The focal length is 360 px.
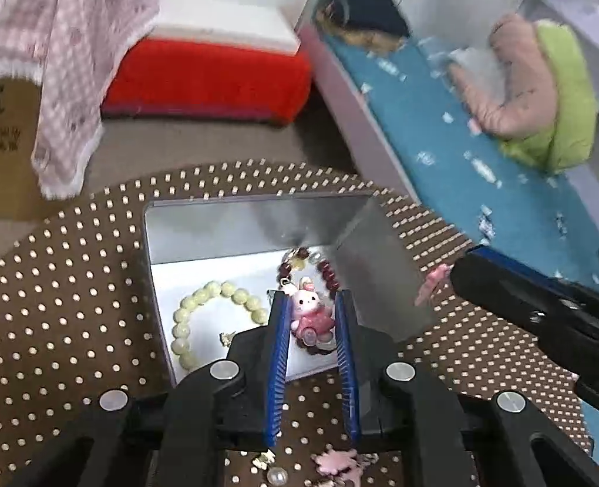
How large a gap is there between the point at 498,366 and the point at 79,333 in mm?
325

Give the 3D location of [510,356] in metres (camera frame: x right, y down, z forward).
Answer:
(0.196, 0.111, 0.290)

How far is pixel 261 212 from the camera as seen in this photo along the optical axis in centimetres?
20.2

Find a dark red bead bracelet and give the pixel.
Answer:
(323, 270)

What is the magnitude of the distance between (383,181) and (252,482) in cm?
91.0

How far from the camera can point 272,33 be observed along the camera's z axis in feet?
3.63

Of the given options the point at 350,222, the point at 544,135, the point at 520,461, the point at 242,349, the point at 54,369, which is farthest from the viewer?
the point at 544,135

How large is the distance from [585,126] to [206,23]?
1.52 meters

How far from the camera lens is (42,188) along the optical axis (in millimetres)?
584

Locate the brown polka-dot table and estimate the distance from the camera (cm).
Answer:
[38, 346], 16.2 cm

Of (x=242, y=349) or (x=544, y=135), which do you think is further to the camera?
(x=544, y=135)

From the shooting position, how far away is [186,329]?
0.659ft

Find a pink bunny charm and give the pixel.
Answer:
(308, 315)

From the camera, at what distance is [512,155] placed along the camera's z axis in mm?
1248

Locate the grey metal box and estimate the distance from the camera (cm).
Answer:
(208, 223), 19.3 cm

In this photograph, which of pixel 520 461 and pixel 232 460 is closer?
pixel 520 461

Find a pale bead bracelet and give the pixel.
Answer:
[208,317]

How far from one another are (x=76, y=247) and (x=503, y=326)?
0.36m

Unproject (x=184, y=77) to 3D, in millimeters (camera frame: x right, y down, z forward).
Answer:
(-382, -531, 1052)

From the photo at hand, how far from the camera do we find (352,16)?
110.7cm

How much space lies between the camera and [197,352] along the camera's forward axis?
199 mm

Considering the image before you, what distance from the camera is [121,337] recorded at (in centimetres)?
18.8
